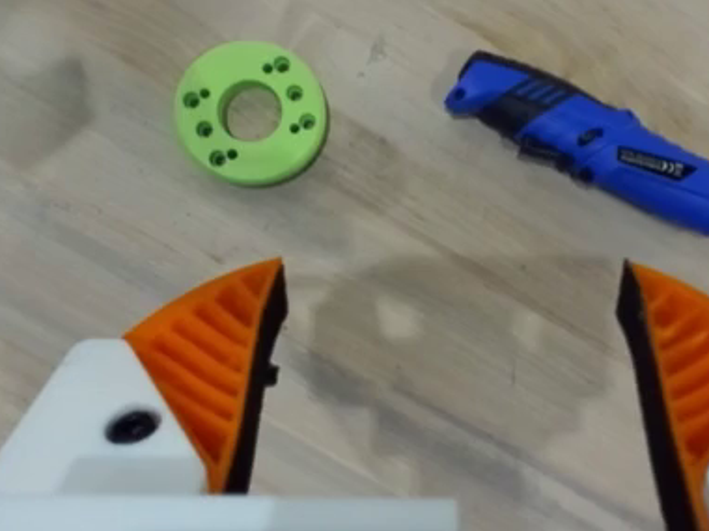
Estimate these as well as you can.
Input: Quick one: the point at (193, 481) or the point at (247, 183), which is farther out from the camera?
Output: the point at (247, 183)
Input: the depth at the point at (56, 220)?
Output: 43.9 cm
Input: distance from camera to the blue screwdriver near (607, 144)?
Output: 39.2 cm
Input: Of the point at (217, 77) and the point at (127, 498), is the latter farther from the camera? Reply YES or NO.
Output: NO
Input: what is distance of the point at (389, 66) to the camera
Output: 43.4 cm
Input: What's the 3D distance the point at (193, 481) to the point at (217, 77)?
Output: 35.6 cm
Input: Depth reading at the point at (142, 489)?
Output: 9.6 cm
